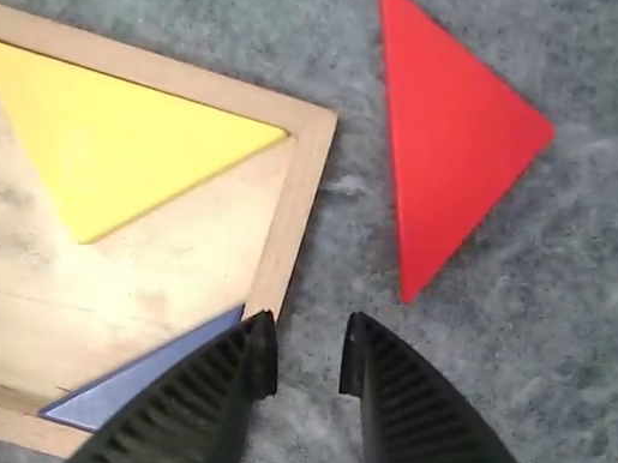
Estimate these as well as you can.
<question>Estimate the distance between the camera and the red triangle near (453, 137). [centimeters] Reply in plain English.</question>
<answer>Estimated at 16.3cm.</answer>
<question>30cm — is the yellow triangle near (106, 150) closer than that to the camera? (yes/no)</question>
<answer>yes</answer>
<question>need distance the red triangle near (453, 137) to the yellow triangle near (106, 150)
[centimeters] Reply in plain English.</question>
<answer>I get 10.3cm.</answer>
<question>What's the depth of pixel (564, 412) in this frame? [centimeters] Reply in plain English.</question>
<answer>About 17.1cm from the camera.</answer>
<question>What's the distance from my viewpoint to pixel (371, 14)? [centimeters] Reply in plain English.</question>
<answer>I'd say 17.1cm.</answer>
